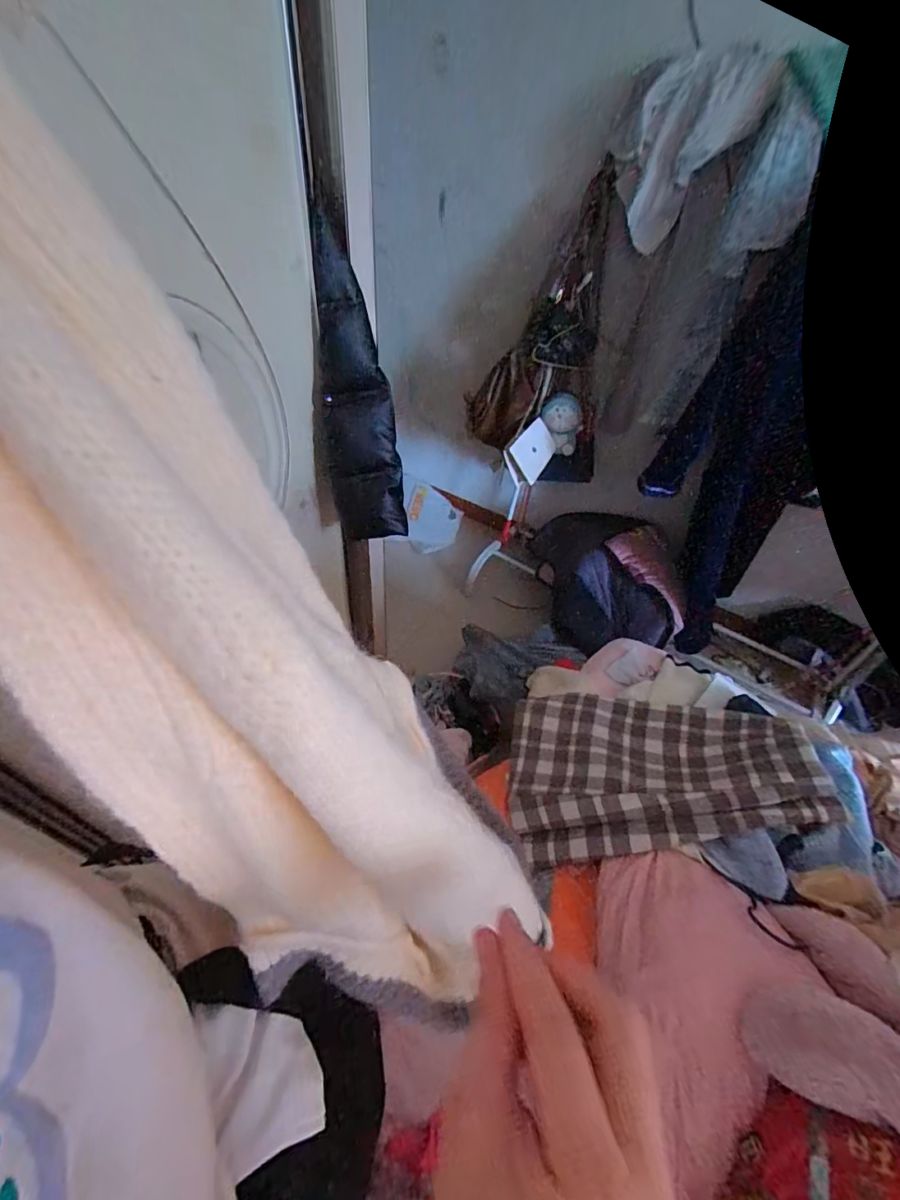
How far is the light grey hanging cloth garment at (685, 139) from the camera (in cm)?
106.4
